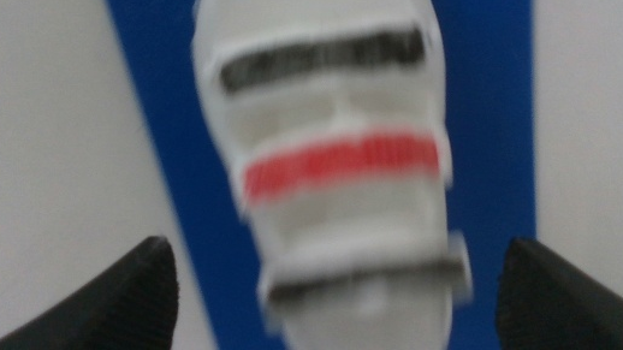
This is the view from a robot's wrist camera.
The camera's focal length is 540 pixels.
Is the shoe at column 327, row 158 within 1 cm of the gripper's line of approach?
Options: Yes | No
No
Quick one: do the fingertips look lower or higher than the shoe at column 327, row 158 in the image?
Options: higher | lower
lower
